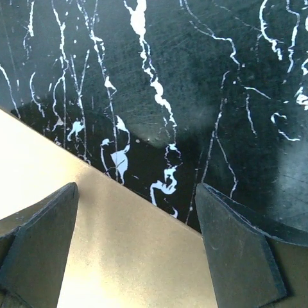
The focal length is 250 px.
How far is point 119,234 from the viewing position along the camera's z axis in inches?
5.63

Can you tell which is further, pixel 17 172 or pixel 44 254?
pixel 17 172

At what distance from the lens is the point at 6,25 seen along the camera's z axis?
0.218m

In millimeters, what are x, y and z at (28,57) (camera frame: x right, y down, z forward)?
(-112, -86, 217)

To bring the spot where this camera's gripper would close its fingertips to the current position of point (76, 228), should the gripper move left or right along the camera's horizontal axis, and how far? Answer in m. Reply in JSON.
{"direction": "left", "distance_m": 0.035}

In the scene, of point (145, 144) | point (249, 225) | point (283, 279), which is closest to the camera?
point (283, 279)

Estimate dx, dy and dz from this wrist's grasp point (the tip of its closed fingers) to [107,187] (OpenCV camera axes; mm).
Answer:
(-17, -1, 1)

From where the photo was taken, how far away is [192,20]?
0.566ft

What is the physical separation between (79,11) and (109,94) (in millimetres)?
71

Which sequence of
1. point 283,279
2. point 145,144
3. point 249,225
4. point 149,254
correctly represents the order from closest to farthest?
point 283,279, point 249,225, point 149,254, point 145,144

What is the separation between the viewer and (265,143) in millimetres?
171

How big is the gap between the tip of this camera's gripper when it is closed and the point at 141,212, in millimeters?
14

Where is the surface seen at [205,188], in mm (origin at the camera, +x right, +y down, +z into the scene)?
(27, 18, 134)

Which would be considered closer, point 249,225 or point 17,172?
point 249,225

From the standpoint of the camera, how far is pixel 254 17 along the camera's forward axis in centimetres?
16.2

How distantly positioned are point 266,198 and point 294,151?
0.118 feet

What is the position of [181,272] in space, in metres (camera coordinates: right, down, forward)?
(0.015, 0.066, 0.139)

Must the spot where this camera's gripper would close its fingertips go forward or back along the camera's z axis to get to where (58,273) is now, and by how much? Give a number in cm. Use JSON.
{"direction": "back", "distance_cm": 3.9}

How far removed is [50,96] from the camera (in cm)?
21.5

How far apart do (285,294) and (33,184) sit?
0.469 feet

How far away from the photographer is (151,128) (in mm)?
193

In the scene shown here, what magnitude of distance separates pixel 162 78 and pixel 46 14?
116mm

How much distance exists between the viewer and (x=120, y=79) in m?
0.194

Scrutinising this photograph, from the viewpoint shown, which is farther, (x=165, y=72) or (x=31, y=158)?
(x=165, y=72)

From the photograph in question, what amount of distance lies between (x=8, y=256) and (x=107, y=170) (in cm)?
14.2

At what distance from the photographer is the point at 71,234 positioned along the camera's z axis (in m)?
0.131

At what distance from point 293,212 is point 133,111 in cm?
13.3
